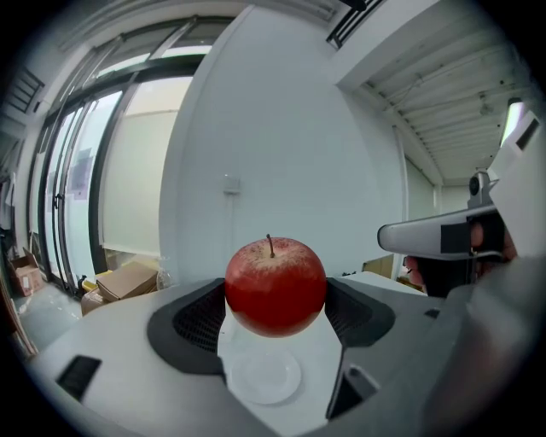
Along the viewing direction, how far away is the spot at (179, 154)?
53 cm
Find the depth of the spot at (180, 241).
56 cm
Between the spot at (259, 200) and the spot at (262, 250), which is at greater depth?
The spot at (259, 200)
Quick check: how far is the spot at (238, 274) from the spot at (195, 147)?
75 cm
Taking 40 cm as the threshold, is the spot at (285, 214) beyond it from the camera? Yes or no?
Yes
which is deeper the spot at (195, 147) or the spot at (238, 274)
The spot at (195, 147)
How far is the spot at (259, 200) from the spot at (262, 250)?
61 cm
